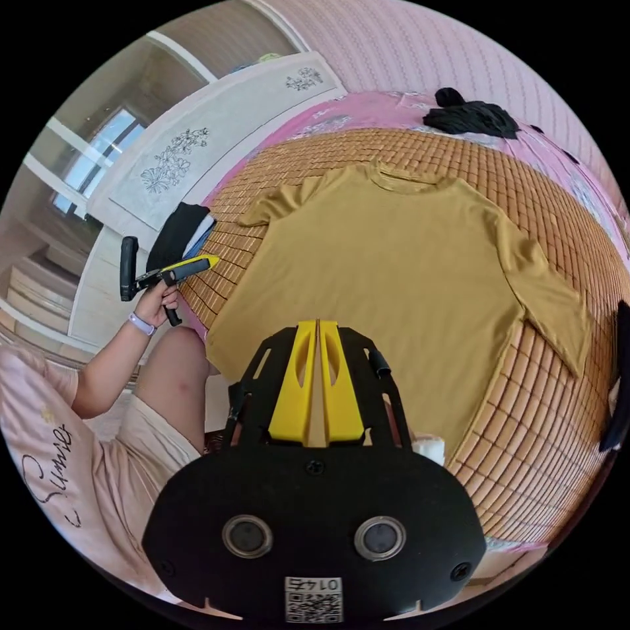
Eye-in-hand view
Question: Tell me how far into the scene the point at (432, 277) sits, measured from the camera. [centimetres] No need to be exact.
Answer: 24 cm

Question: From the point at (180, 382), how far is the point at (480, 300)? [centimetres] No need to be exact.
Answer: 60 cm

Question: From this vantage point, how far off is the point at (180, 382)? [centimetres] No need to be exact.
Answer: 35 cm

